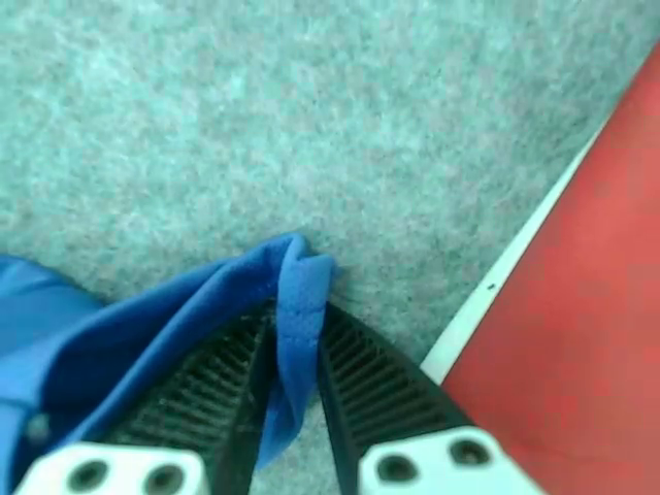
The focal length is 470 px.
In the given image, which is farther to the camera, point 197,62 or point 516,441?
point 516,441

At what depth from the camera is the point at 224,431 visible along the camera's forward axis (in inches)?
3.29

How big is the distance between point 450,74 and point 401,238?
0.126ft

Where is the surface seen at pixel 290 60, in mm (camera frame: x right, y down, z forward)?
(-7, -39, 102)

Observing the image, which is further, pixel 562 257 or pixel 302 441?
pixel 302 441

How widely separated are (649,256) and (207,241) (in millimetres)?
104

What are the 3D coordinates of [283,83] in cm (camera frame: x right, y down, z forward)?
(-0.9, -3.5, 10.3)

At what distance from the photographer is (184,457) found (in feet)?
0.244

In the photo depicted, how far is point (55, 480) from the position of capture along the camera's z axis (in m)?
0.070

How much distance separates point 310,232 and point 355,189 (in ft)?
0.049

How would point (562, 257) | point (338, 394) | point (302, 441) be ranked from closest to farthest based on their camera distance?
1. point (338, 394)
2. point (562, 257)
3. point (302, 441)

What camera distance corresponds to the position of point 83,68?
0.333 feet

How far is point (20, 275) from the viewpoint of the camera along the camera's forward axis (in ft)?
0.368

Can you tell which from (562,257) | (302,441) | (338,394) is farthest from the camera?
(302,441)

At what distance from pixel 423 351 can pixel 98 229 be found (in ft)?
0.284

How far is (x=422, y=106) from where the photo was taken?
0.345 feet

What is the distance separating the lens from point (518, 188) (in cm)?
11.0

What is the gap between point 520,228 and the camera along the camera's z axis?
115 millimetres

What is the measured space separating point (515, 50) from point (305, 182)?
5.4 cm

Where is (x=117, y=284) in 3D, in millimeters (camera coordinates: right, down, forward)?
(-51, 10, 116)

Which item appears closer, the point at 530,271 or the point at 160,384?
the point at 160,384

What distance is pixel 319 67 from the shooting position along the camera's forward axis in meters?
0.103
